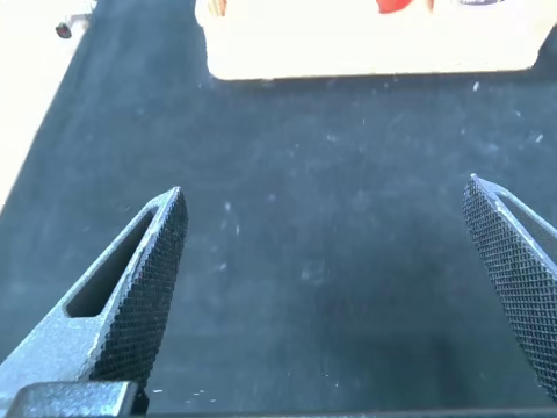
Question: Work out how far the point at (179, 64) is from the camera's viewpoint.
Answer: Around 46.8 cm.

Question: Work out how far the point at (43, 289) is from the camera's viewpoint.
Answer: Around 30.8 cm.

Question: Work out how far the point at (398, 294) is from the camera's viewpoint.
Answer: Around 28.5 cm.

